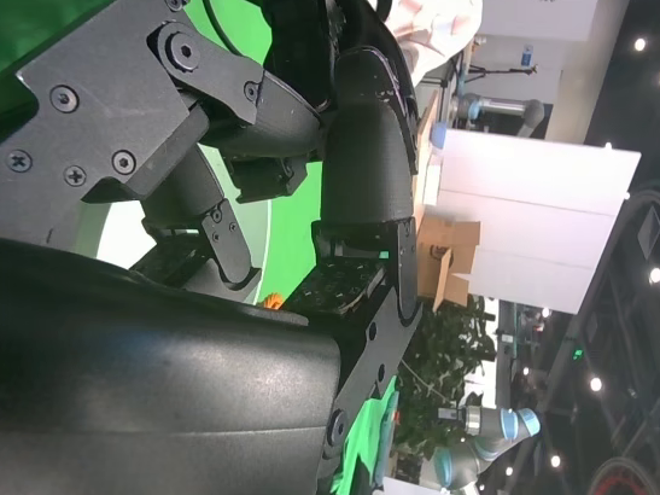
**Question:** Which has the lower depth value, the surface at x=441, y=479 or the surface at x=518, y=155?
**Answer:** surface at x=441, y=479

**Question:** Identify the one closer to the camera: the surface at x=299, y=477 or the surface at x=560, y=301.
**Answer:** surface at x=299, y=477

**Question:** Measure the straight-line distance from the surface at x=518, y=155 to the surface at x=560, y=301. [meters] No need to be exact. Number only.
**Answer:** 0.9

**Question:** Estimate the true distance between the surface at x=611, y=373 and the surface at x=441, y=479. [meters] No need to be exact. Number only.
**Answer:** 3.8

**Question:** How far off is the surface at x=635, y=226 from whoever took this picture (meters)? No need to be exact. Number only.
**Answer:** 4.4

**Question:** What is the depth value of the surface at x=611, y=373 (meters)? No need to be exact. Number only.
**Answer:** 4.4

